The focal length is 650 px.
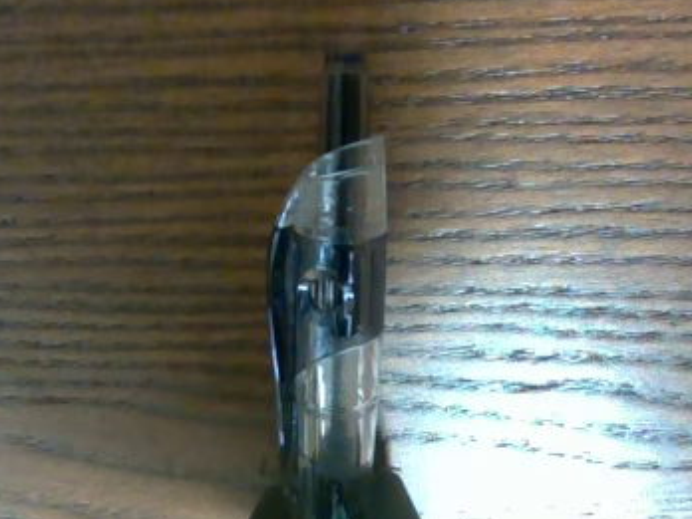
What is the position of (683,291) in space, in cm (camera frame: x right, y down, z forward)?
(4.8, 0.5, 9.2)

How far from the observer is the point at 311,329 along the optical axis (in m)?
0.084

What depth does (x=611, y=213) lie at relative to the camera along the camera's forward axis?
0.087 meters

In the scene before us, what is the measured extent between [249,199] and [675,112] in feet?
0.185

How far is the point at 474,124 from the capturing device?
0.083 meters

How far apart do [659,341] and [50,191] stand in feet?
0.285

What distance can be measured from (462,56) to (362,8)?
0.045 feet

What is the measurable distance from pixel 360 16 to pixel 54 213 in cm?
4.7

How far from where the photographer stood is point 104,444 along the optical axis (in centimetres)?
9.5

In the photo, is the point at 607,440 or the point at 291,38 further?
the point at 607,440

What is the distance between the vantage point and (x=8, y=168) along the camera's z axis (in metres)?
0.082

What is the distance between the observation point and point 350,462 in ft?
0.287

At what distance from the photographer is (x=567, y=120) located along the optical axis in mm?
84

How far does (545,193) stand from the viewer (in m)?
0.086

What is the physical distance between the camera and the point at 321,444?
8.7 cm

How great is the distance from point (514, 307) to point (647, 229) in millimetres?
21

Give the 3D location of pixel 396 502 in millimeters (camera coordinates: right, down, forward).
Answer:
(6, 31, 81)

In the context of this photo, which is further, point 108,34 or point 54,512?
point 54,512

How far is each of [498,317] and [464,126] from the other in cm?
2.7

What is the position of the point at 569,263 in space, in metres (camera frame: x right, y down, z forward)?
(0.031, 0.001, 0.090)

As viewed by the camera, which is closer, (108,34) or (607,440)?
(108,34)
